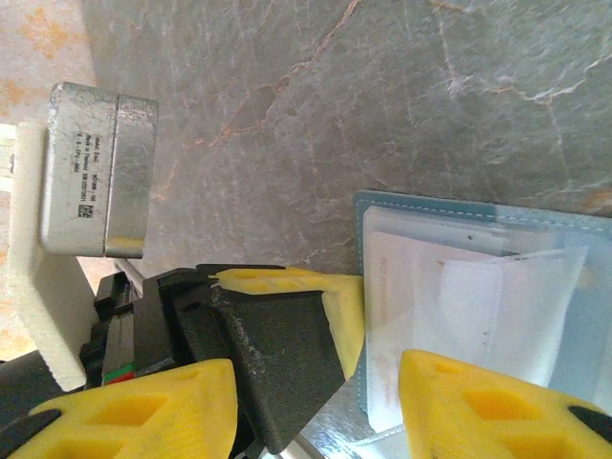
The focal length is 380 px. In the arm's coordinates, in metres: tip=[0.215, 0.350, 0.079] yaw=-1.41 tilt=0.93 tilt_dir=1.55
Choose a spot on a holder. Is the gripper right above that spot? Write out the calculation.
Holder: at (426, 206)
Spot straight below the gripper: (439, 301)
Gap right in the image: about -0.013 m
Gap up in the image: about 0.030 m
Image right, in the arm's axes = (cos(yaw), sin(yaw)) = (cos(-1.41), sin(-1.41)) = (0.160, -0.987)
Image up, in the arm's axes = (-sin(yaw), cos(yaw)) = (0.987, 0.160)
Move = gap right * image right + gap up * image up = -0.013 * (0.160, -0.987) + 0.030 * (0.987, 0.160) = (0.028, 0.018) m
Target = tip + move = (0.215, 0.350) + (0.028, 0.018) = (0.243, 0.368) m
Length of the move = sqrt(0.028^2 + 0.018^2) = 0.033 m
Lined up (within 0.02 m)? 0.033 >= 0.02, so no
